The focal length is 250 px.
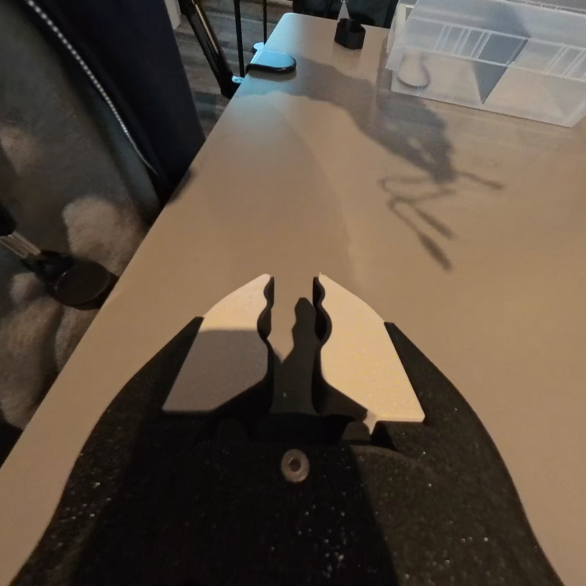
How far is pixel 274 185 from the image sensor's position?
25.0cm

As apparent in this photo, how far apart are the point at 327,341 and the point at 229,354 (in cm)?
3.3

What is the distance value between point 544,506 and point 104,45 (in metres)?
0.38

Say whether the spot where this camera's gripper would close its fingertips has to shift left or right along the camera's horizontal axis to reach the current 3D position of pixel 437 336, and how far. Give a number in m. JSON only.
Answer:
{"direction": "right", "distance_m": 0.107}

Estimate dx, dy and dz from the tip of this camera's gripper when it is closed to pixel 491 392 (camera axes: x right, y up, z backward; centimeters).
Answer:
(13.2, -7.5, -2.1)

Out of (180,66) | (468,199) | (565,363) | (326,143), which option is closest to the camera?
(565,363)

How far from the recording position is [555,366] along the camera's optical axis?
6.98 inches

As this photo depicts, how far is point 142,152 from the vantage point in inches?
7.98

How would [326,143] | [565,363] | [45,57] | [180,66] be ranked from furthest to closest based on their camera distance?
[326,143], [180,66], [565,363], [45,57]

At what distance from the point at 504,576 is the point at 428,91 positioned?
497 mm

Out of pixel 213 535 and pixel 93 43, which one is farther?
pixel 93 43

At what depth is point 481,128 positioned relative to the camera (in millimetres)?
339

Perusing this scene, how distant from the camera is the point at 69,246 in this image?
0.546 ft

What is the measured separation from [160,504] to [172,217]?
8.67 inches

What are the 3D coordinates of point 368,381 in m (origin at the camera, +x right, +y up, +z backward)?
(0.022, -0.026, -0.072)

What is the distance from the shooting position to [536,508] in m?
0.14

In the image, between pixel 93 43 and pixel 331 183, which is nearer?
pixel 93 43

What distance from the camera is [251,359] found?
0.08 m

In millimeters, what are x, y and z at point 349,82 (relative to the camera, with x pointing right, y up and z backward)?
(86, 324, -377)

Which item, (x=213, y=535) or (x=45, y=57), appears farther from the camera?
(x=45, y=57)

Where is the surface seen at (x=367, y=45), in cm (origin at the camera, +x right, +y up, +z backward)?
(13.9, 45.9, -45.7)

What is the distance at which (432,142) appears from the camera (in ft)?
1.02

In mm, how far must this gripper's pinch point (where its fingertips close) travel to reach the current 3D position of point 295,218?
106

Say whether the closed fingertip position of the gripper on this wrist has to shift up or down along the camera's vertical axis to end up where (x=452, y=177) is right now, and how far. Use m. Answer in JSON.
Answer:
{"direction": "up", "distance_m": 0.123}

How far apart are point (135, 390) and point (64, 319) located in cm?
13.9

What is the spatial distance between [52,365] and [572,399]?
1.119 feet

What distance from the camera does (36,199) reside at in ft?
0.49
